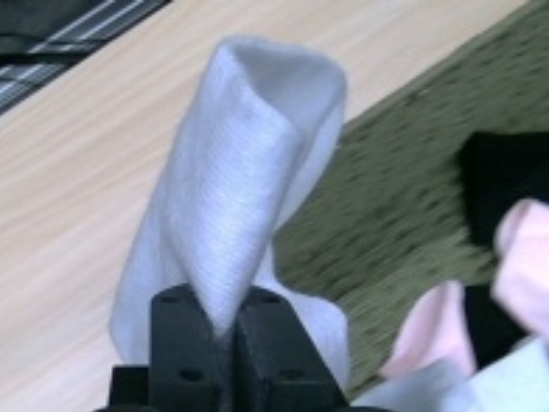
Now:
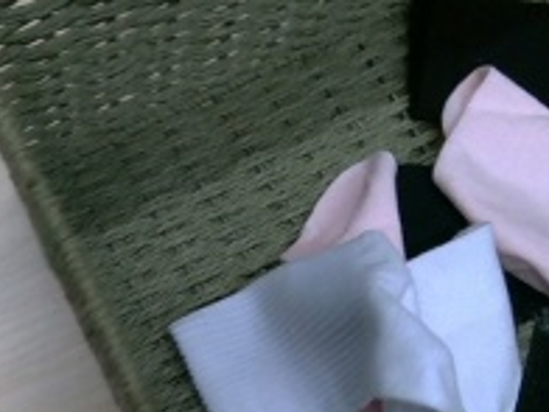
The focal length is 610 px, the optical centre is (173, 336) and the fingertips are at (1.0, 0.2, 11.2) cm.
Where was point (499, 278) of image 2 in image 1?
out of view
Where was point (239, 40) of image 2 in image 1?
[326, 205]
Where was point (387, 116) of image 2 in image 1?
[452, 245]
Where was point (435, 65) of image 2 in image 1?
[485, 199]
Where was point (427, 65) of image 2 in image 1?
[479, 200]
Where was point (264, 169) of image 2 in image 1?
[359, 303]
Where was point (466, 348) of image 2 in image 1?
out of view
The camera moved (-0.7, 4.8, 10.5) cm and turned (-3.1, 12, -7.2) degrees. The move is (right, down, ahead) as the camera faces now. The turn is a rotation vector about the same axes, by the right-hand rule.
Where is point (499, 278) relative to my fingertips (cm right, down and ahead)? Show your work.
In image 1: out of view, so can't triangulate
Depth ≈ 24.6 cm
Right of the camera ≈ 13.3 cm
Down from the camera ≈ -2.4 cm
Offset = (right, down, depth) - fingertips = (13.3, -2.4, 24.6) - (1.0, 0.2, 11.2) = (12.3, -2.6, 13.4) cm
Between the fingers? no
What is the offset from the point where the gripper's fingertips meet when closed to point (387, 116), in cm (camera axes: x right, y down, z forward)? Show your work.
In image 1: (452, 245)
Lens distortion: small
Without the rotation = (452, 245) rotated by (3.1, -12, 7.2) degrees = (321, 244)
Parallax in y = 244 - 116 = 128 px
Pixels from centre = 244 - 336 = -92 px
Depth = (focal length · move down - pixels from centre · move ahead) / parallax = (610 · 4.8 - (-92) · 10.5) / 128 = (2928 - (-966)) / 128 = 3894 / 128 = 30.4 cm
Right of the camera = (x - centre x) · depth / focal length = (387 - 173) · 30.4 / 610 = 10.7 cm
Down from the camera = (y - centre y) · depth / focal length = (116 - 336) · 30.4 / 610 = -11.0 cm
Offset = (right, down, depth) - fingertips = (10.7, -11.0, 30.4) - (1.0, 0.2, 11.2) = (9.7, -11.2, 19.2) cm
Between the fingers? no
